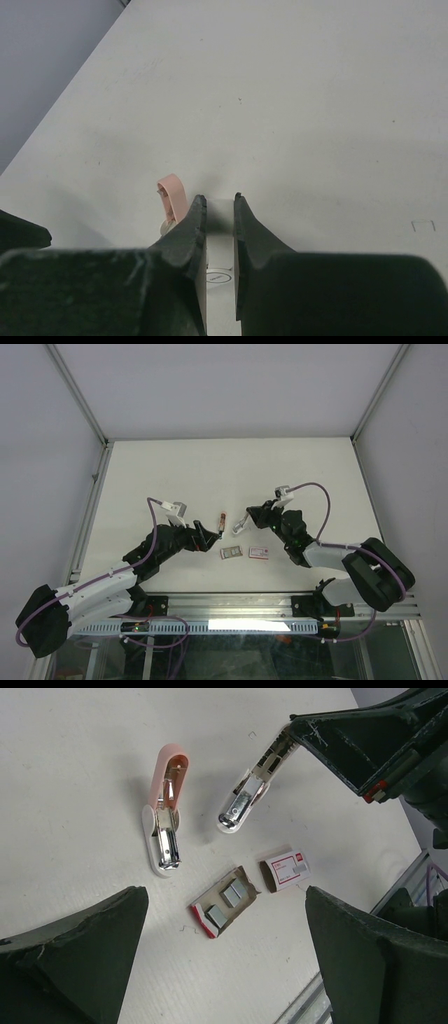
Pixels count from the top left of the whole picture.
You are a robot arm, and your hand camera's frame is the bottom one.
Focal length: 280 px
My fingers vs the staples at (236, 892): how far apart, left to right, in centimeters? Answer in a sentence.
In the left-right direction, the staples at (236, 892) is displaced from the claw by 1.1 centimeters right.

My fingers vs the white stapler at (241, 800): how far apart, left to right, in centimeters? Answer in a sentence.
In the left-right direction, the white stapler at (241, 800) is displaced from the claw by 1.5 centimeters right.

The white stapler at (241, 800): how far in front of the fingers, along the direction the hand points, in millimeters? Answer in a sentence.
The approach-axis offset between the TCP and the white stapler at (241, 800) is 124 millimeters.

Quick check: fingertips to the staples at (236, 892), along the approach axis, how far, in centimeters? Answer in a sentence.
Along the tool axis, the staples at (236, 892) sits beyond the tool tip by 7.4 centimeters.

